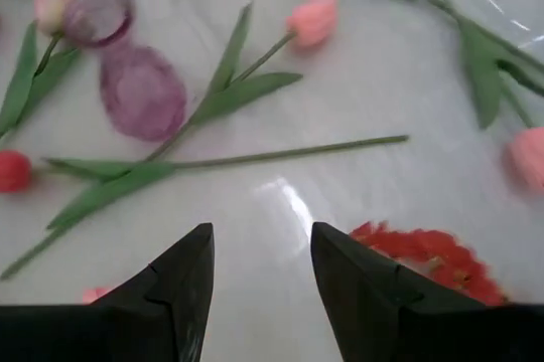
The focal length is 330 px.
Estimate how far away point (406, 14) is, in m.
0.286
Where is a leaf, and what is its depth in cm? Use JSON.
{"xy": [246, 91], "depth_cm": 26.3}
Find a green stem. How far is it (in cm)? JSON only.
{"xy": [289, 36], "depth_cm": 26.9}
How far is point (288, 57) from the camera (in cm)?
28.1
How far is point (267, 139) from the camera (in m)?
0.259
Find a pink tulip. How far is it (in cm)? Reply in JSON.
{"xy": [531, 145], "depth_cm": 22.3}
